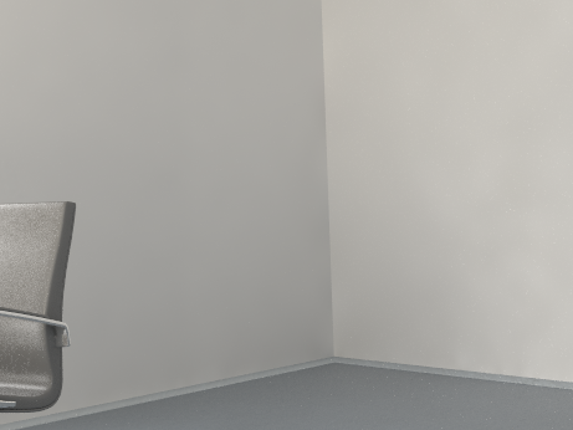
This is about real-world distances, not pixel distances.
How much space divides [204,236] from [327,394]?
3.49ft

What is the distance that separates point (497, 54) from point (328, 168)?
1290 millimetres

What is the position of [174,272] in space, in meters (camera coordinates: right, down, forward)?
(-0.58, 0.30, 5.71)

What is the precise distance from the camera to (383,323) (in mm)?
6359

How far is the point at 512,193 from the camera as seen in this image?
226 inches

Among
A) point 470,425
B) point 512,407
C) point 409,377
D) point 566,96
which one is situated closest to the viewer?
point 470,425

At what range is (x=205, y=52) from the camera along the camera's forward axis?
5.89 m

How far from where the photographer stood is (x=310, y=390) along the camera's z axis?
224 inches

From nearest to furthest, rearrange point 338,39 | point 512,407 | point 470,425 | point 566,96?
point 470,425
point 512,407
point 566,96
point 338,39

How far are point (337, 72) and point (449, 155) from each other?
926mm

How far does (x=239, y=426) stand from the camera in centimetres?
489

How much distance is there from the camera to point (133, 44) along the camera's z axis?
5529 mm

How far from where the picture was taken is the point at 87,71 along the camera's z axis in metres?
5.32

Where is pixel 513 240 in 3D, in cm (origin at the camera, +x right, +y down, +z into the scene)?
(117, 13, 576)

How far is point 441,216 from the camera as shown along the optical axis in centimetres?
605

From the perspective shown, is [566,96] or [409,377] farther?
[409,377]

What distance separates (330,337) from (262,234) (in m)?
0.84

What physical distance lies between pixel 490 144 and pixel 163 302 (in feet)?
6.19

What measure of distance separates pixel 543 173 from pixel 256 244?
1.59 metres

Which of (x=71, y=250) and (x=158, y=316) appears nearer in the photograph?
(x=71, y=250)

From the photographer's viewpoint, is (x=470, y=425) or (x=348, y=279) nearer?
(x=470, y=425)

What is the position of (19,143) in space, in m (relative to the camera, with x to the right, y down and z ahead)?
(-1.23, -0.33, 5.03)

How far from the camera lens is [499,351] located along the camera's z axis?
230 inches
